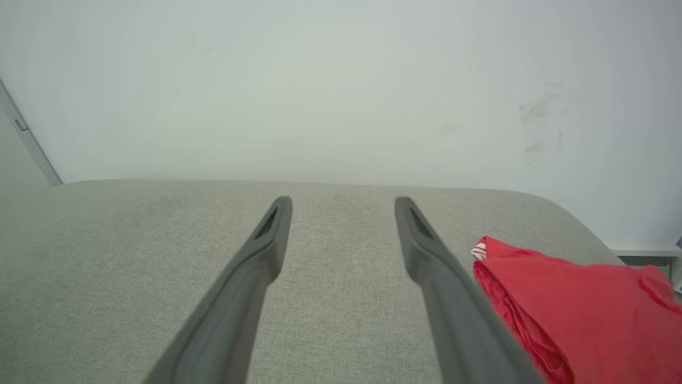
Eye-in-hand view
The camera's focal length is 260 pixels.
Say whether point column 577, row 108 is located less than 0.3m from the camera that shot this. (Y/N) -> N
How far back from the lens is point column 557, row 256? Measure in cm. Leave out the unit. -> 32.8
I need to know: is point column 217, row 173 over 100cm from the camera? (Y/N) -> N
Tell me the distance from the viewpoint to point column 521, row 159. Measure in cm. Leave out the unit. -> 62.2
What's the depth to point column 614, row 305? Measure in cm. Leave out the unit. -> 22.7
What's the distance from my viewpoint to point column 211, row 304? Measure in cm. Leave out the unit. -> 6.1
